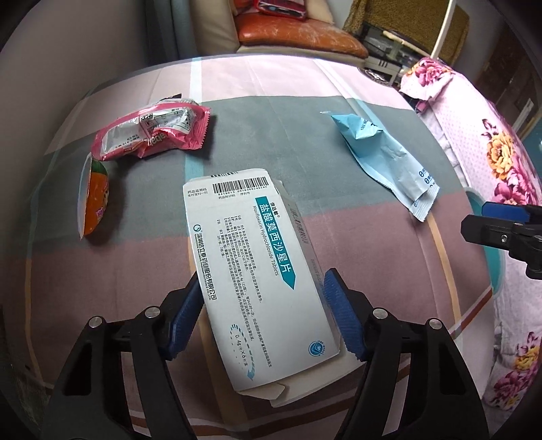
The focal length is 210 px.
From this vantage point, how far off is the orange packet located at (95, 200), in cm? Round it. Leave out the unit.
11
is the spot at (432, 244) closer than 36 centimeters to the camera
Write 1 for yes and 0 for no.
1
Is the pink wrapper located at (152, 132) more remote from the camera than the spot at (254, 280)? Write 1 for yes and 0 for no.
1
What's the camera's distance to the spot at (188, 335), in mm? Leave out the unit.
77
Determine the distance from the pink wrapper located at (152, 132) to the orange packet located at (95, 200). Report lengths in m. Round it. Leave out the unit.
0.07
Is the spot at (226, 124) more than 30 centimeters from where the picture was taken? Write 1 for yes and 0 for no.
0
